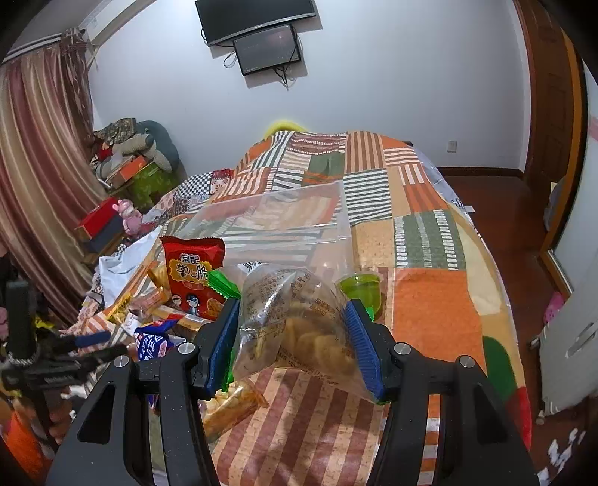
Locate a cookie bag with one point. 295,329
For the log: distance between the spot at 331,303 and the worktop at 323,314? Not in the image.
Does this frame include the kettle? No.
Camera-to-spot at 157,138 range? 144.1 cm.
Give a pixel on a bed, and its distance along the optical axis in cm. 429,299, 22.3 cm
